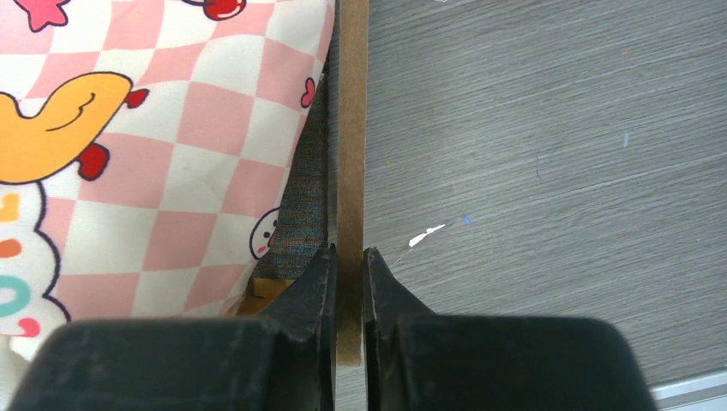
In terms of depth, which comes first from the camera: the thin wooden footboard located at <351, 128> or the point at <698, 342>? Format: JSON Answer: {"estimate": "thin wooden footboard located at <351, 128>"}
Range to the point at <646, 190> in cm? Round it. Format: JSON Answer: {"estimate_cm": 24}
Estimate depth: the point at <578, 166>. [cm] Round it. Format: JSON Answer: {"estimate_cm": 24}
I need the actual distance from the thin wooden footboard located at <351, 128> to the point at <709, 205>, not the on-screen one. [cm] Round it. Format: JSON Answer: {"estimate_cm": 26}
